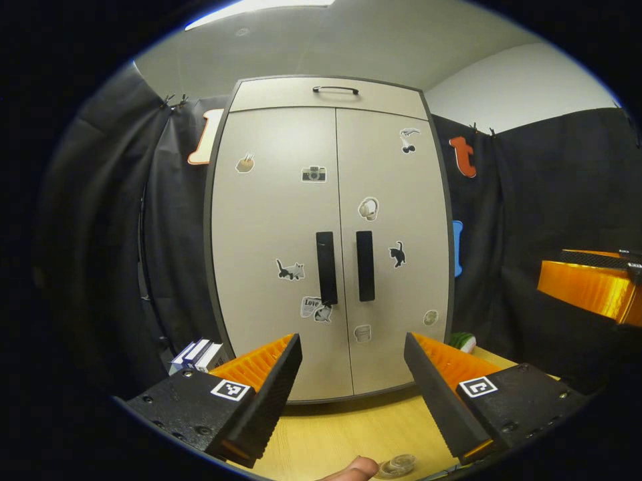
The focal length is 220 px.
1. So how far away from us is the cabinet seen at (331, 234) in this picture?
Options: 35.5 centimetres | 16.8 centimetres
35.5 centimetres
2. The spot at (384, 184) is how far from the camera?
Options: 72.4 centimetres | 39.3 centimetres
39.3 centimetres
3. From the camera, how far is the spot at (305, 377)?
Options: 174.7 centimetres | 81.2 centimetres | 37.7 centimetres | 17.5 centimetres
37.7 centimetres
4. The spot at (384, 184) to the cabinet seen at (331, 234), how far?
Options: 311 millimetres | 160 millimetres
160 millimetres
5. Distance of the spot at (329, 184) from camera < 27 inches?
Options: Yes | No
Yes
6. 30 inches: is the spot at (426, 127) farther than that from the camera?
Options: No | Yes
No
